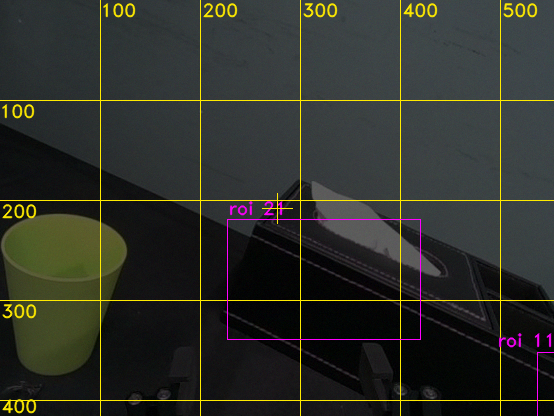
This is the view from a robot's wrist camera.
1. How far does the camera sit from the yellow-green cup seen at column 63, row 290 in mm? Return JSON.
{"answer_mm": 204}
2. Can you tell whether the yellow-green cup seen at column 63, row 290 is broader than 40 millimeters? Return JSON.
{"answer": true}
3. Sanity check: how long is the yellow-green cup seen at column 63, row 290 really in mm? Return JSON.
{"answer_mm": 96}
